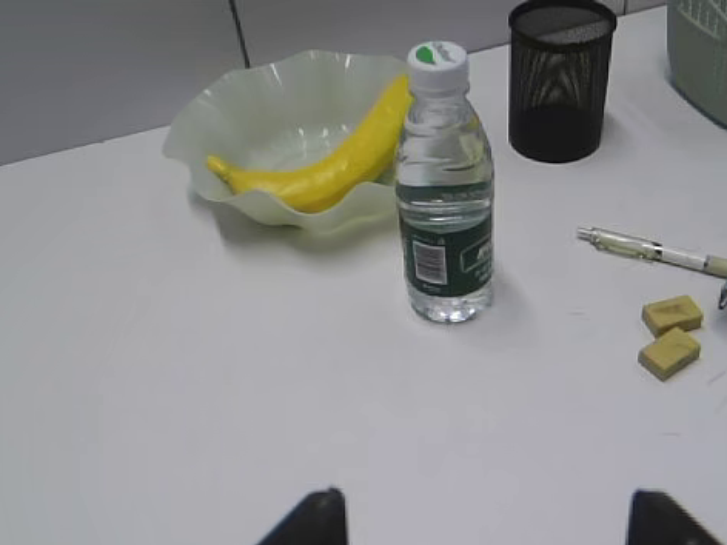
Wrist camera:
Suppose the robot's fingers can barely span the bottle seen at (444,168). Would they span the white-green cap seen at (438,62)? yes
Which of the white-green cap seen at (438,62) or the bottle seen at (444,168) would throw a shadow covering more area if both stood equally far from a single light? the bottle
